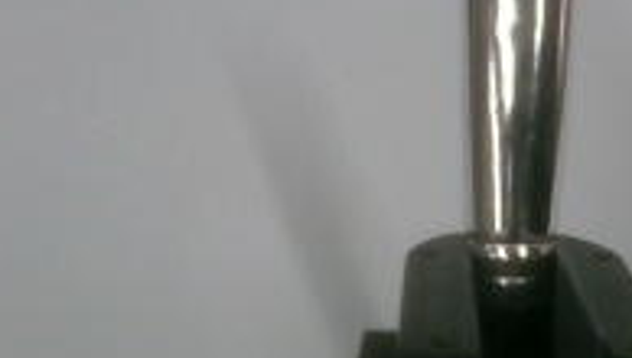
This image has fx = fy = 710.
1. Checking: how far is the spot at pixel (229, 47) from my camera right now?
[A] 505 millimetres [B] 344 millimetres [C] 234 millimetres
C
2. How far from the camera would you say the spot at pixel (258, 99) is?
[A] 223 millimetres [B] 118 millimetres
A
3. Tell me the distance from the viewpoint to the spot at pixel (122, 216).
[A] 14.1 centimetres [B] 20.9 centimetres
B
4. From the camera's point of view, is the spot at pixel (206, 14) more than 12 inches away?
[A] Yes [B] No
B
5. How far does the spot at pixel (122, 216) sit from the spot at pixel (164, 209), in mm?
12 millimetres
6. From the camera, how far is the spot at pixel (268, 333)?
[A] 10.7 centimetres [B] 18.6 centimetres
B
